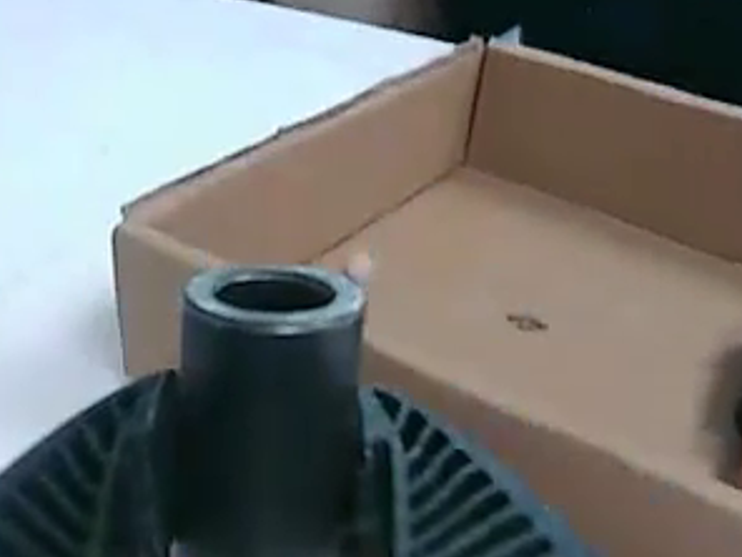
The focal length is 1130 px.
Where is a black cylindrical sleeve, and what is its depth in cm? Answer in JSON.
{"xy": [274, 332], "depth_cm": 11.2}
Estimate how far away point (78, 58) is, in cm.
50.9
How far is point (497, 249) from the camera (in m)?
0.342
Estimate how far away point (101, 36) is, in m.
0.537
